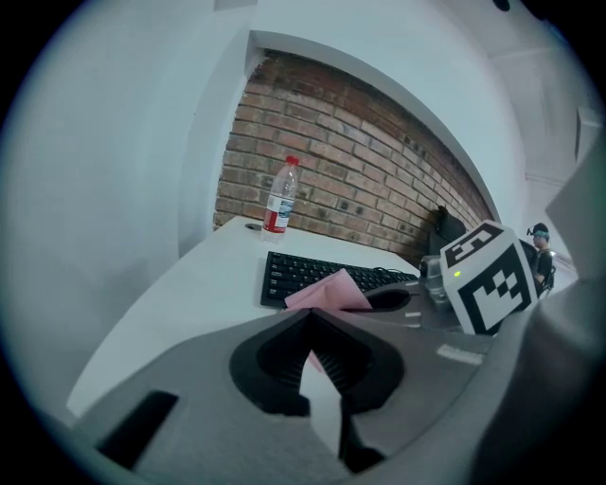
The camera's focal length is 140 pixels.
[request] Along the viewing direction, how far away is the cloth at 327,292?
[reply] Looks like 0.160 m.
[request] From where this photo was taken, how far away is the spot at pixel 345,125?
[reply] Depth: 0.473 m.
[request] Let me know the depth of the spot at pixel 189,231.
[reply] Maybe 0.394 m.
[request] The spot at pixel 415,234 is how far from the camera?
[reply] 0.718 m.
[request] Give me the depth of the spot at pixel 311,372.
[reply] Depth: 0.116 m.
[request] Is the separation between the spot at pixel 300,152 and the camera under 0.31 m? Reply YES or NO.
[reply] NO
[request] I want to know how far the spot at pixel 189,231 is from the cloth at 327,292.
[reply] 0.482 m
